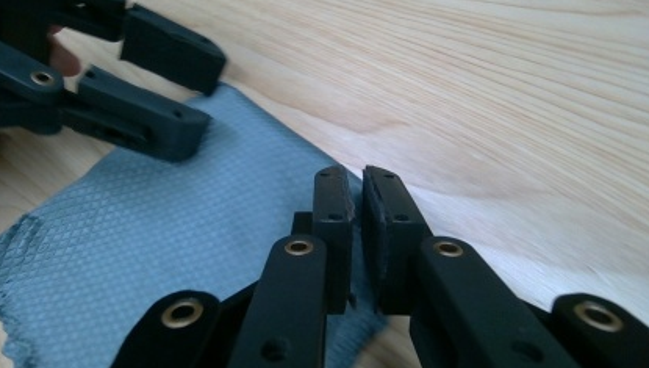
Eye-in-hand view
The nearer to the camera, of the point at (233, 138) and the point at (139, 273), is the point at (139, 273).
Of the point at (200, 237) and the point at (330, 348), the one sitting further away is the point at (200, 237).
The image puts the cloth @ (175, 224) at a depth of 0.116m.
